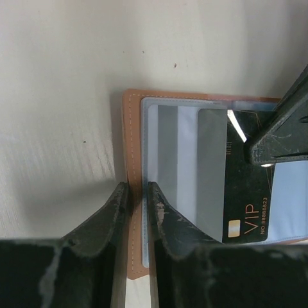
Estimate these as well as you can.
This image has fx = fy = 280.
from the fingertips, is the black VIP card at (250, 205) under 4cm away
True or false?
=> false
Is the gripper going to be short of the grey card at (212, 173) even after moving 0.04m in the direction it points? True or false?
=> false
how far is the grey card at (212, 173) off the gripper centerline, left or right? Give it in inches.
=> right 1.7in
